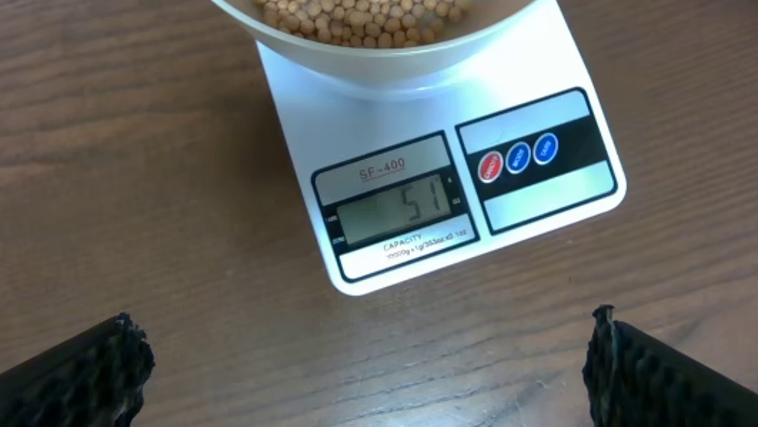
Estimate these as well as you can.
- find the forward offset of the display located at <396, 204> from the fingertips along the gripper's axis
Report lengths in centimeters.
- The remaining forward travel before the fingers are even with the display located at <396, 204> is 12.2 centimeters.
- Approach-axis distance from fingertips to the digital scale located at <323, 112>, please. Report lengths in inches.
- Ignoring sideways offset, the digital scale located at <323, 112> is ahead of the fingertips along the gripper's pointing direction by 5.7 inches.
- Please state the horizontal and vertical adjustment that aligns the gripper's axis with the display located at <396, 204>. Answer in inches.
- To center the display located at <396, 204> on the tool axis, the gripper moves 0.5 inches to the right and 1.3 inches down.
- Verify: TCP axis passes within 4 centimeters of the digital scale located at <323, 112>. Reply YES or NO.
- YES
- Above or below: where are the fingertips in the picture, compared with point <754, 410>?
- In the picture, the fingertips are above point <754, 410>.
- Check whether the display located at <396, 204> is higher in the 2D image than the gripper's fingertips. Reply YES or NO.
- YES.
